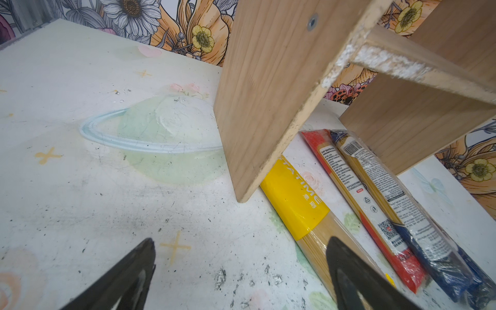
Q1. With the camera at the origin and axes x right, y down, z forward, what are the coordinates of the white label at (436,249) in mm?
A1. (279, 134, 249)

